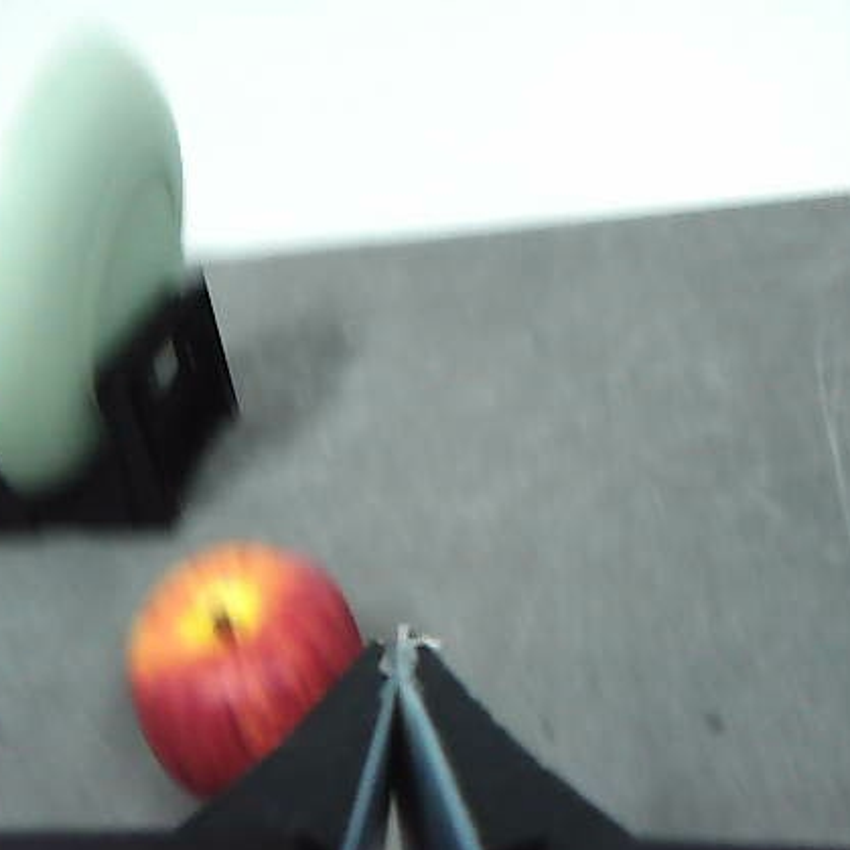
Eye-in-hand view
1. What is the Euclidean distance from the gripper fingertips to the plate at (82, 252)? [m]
Roughly 0.274 metres.
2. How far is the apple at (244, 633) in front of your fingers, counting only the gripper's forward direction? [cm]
Roughly 11.3 centimetres.
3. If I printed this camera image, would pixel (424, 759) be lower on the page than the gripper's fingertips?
Yes.
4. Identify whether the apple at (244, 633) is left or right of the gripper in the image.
Left.
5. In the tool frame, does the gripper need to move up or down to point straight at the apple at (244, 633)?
Down.
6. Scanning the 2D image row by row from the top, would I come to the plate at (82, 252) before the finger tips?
Yes.
